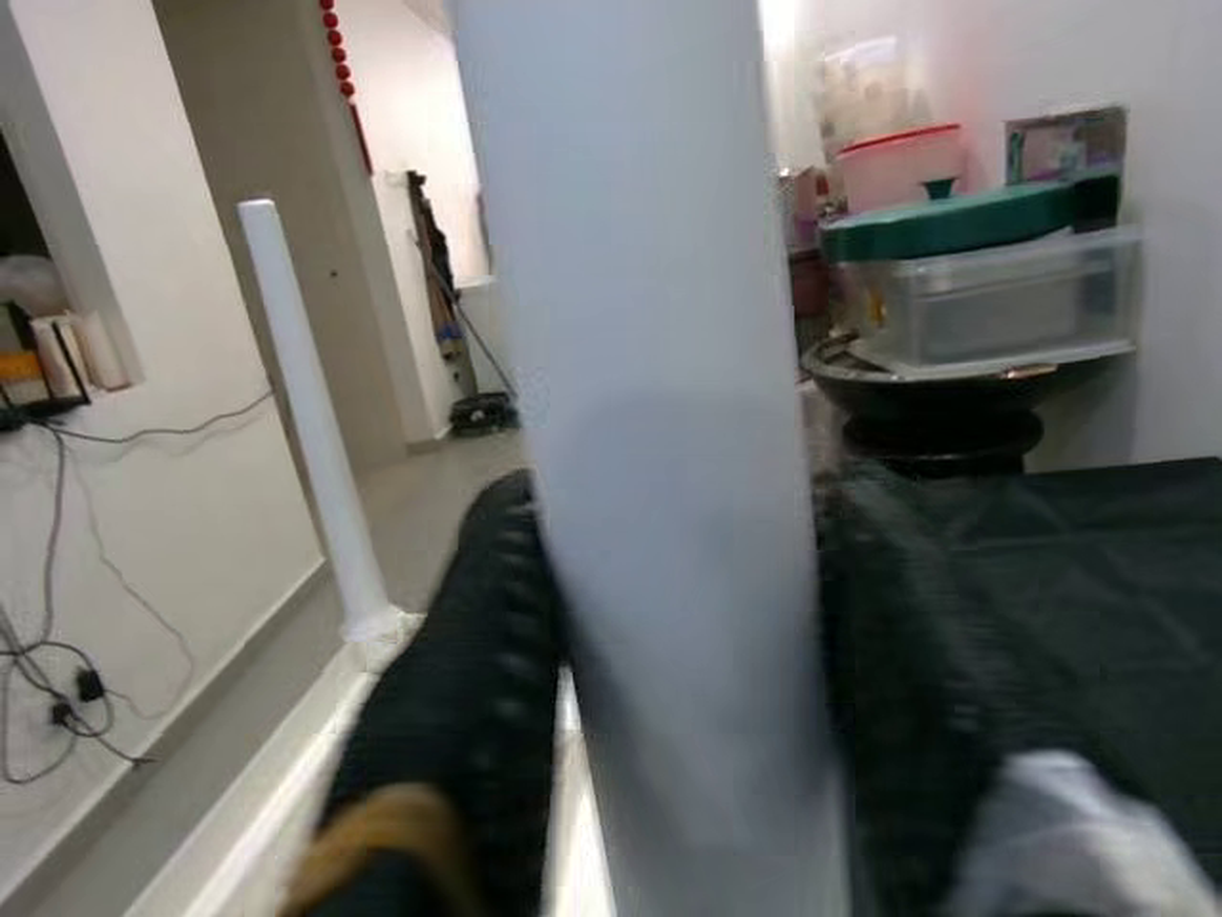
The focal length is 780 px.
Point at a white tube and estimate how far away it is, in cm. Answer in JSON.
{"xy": [621, 125], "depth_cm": 6.6}
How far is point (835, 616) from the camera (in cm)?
8.0
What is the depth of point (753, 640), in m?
0.076
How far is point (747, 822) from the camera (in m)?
0.081
